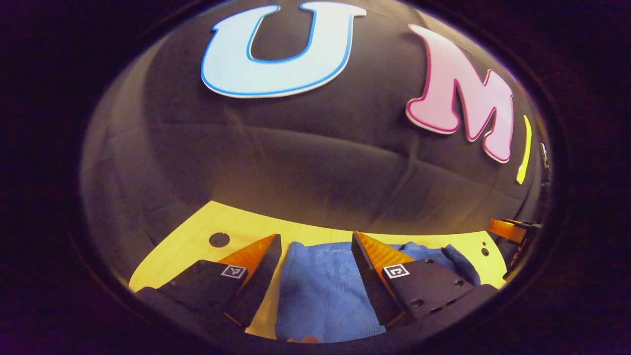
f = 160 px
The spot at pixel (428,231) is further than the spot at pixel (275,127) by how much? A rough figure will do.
approximately 12 cm
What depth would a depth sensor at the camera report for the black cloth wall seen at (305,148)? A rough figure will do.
approximately 25 cm
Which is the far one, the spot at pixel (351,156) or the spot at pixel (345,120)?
the spot at pixel (351,156)
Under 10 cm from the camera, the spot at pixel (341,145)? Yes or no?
no
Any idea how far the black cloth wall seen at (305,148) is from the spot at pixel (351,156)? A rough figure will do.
approximately 8 cm
